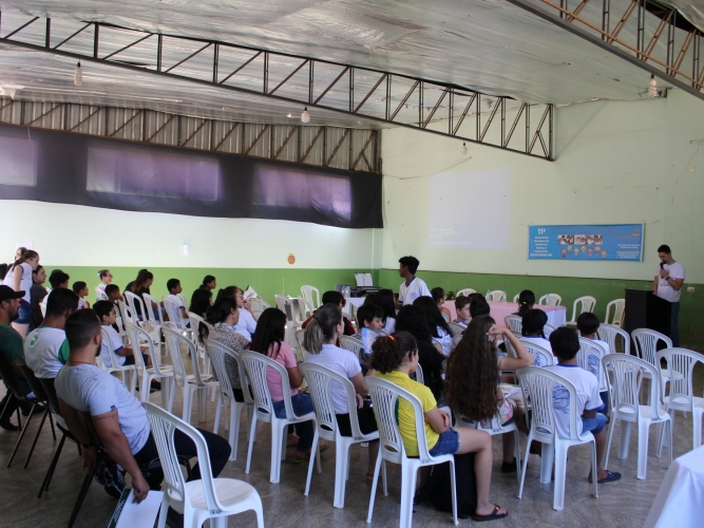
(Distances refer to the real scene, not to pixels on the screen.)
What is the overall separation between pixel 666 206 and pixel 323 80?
5657 millimetres

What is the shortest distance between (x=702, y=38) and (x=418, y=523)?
6.66 meters

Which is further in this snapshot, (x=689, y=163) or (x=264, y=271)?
(x=264, y=271)

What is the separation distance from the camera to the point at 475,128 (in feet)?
40.1

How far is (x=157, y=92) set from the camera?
9743 mm

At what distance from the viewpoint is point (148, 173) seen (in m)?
11.2

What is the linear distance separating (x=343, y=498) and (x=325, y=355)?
0.86 metres

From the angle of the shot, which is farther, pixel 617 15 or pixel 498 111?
pixel 498 111

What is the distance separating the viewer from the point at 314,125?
13.1 metres

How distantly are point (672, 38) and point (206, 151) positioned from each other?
808 centimetres

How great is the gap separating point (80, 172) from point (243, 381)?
7705 mm

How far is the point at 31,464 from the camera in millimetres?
4262

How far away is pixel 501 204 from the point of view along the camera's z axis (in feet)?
38.8

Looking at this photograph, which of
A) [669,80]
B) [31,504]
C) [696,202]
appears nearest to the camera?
[31,504]

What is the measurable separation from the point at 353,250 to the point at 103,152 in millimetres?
5604

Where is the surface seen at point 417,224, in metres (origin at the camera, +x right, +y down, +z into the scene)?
(1.40, -0.85, 13.38)

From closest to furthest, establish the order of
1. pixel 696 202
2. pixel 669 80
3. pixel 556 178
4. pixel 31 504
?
pixel 31 504 → pixel 669 80 → pixel 696 202 → pixel 556 178

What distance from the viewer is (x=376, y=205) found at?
552 inches

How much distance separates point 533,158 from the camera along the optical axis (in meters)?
11.3

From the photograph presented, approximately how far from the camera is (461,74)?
28.1 ft

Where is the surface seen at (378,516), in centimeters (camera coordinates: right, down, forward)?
(15, 140, 346)

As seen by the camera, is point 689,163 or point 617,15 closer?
point 617,15

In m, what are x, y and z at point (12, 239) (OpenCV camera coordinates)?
(-5.50, -0.40, 10.22)
